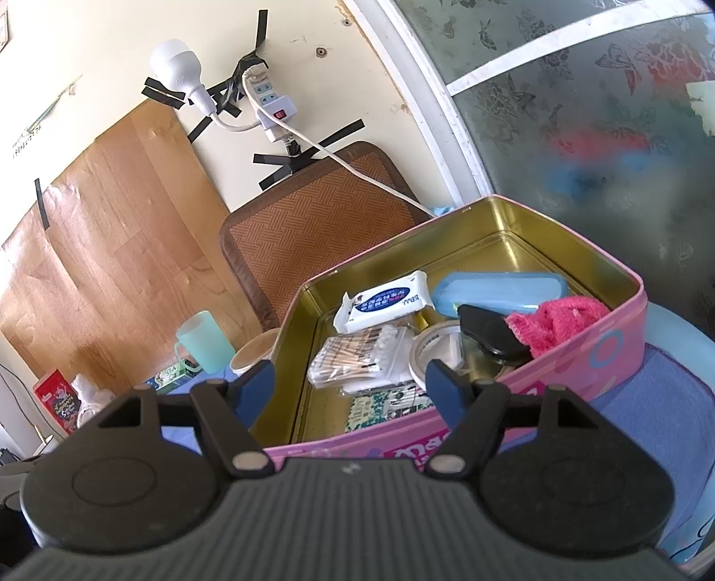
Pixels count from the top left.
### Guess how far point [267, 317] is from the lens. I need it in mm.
Point [267, 317] is at a depth of 633 millimeters.

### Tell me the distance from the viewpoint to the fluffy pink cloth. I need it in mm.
The camera is separated from the fluffy pink cloth by 187 millimeters.

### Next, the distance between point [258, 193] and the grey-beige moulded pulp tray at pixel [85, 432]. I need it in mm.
I can't spot any grey-beige moulded pulp tray.

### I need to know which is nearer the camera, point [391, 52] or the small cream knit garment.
I can't see the small cream knit garment here.

